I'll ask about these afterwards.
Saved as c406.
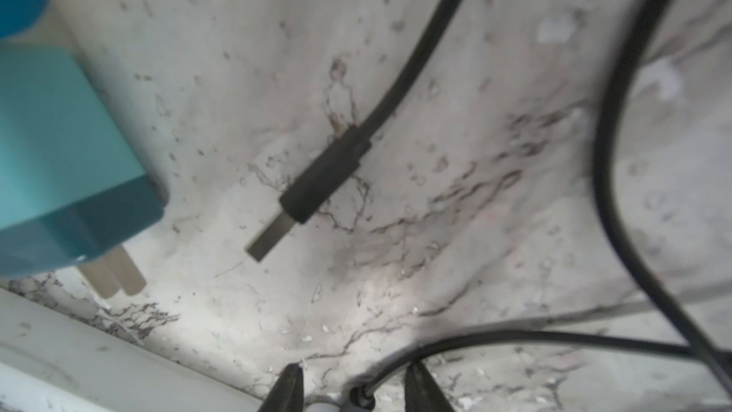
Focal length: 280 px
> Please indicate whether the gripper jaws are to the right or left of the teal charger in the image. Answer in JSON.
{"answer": "right"}
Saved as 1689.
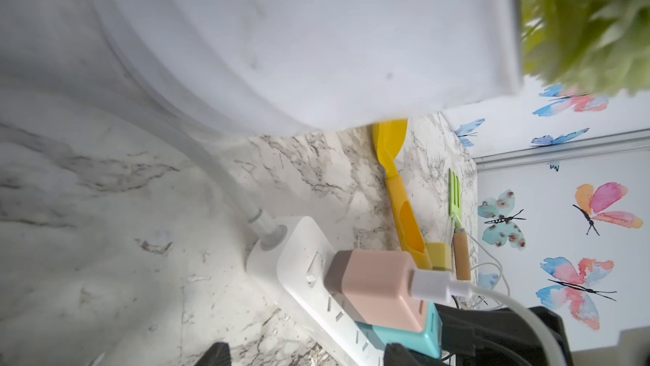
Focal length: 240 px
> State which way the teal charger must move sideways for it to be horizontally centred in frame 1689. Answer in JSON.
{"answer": "left"}
